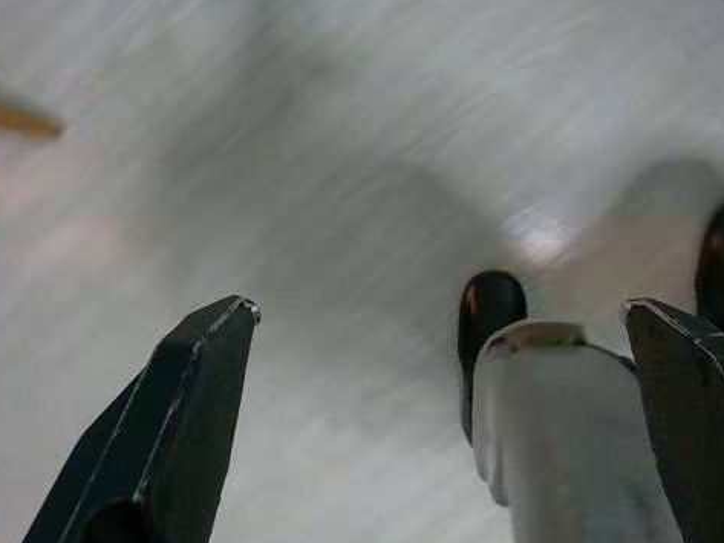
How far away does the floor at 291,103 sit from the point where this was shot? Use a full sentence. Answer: Measured from the camera, the floor at 291,103 is 629 mm away.
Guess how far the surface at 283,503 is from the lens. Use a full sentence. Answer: Seen from the camera, the surface at 283,503 lies at a depth of 713 mm.
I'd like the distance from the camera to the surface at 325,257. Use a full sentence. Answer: From where the picture was taken, the surface at 325,257 is about 661 mm away.
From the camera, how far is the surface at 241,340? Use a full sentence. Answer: The surface at 241,340 appears at a camera distance of 108 mm.
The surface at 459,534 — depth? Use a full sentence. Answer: Relative to the camera, the surface at 459,534 sits at a depth of 679 mm.
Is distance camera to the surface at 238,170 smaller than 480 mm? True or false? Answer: false
